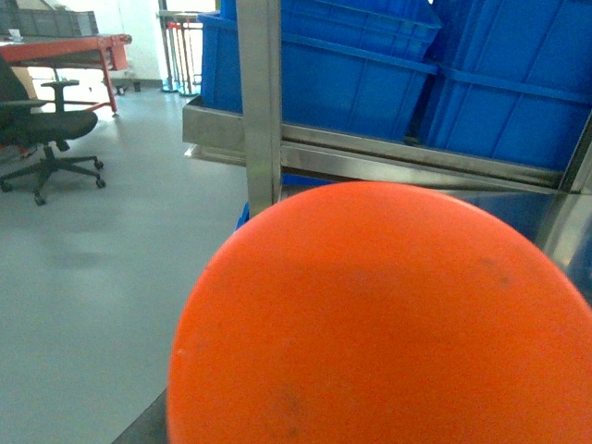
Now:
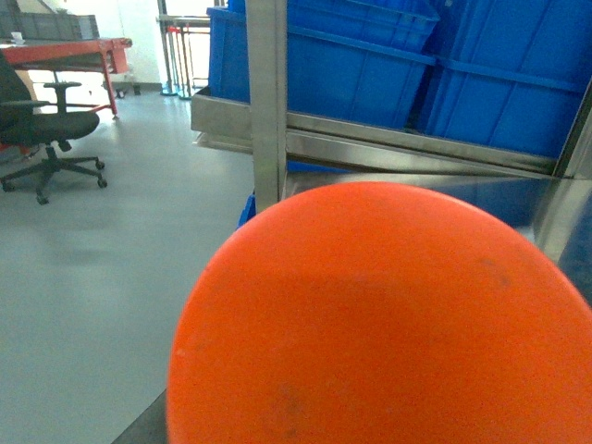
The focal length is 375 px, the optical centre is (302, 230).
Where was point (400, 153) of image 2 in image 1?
[400, 166]
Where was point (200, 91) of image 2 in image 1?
[193, 98]
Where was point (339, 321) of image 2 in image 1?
moved
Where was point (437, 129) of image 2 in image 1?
[439, 141]
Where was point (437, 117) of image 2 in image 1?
[438, 128]
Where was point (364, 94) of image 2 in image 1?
[363, 104]
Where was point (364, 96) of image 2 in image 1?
[363, 106]
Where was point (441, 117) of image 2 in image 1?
[443, 129]
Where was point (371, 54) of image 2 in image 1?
[370, 62]
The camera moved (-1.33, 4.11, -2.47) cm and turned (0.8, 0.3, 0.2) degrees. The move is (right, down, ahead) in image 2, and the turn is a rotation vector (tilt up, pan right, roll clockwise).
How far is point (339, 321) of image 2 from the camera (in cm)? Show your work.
In image 1: it moved, so can't triangulate
Depth by eye ~ 6.5 cm
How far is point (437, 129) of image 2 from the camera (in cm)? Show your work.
In image 1: (439, 141)
Lens distortion: small
With the camera's turn undone = (439, 141) rotated by (-0.8, -0.3, -0.2) degrees = (436, 146)
Parallax in y = 146 - 129 = 17 px
Pixels from centre = 146 - 230 = -84 px
Depth = (focal length * move down - pixels from centre * move ahead) / parallax = (375 * 4.11 - (-84) * (-2.47)) / 17 = (1541.25 - 207.48) / 17 = 1333.77 / 17 = 78.5 cm
